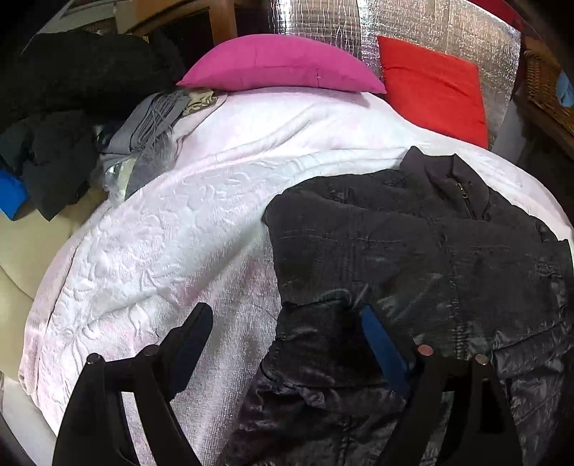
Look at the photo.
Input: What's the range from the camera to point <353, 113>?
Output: The camera sees point <353, 113> at a depth of 358 mm.
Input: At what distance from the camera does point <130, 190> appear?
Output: Measured from the camera, point <130, 190> is 328 mm away.
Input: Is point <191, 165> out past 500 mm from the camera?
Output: no
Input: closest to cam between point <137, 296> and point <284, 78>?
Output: From the camera's viewpoint, the closer of point <137, 296> and point <284, 78> is point <137, 296>.
